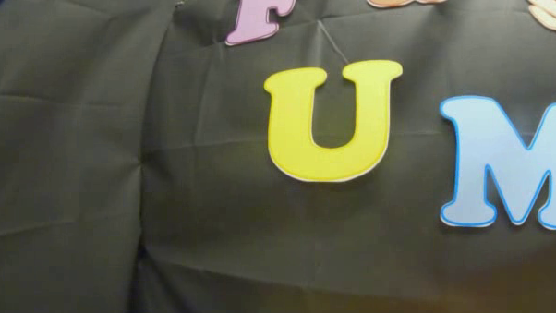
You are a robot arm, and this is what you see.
[request] Compare the depth of the spot at pixel (423,289) and the spot at pixel (420,104); which is closer to the camera? Tell me briefly.
[reply] Going with the spot at pixel (423,289).
[request] Compare the depth of the spot at pixel (148,198) and the spot at pixel (175,41); which is closer to the camera? Tell me briefly.
[reply] Going with the spot at pixel (148,198).
[request] Compare the depth of the spot at pixel (154,65) and the spot at pixel (359,128); which is closer to the camera? Tell me briefly.
[reply] Going with the spot at pixel (359,128).
[request] Depth of the spot at pixel (211,118) from the viewer in centimetres? Tell me briefly.
[reply] Roughly 96.8 cm from the viewpoint.
[request] how far is the spot at pixel (154,65) from the spot at pixel (423,289) in real life
(Unit: centimetres) Tell me briefly.
[reply] About 142.7 cm, straight-line.
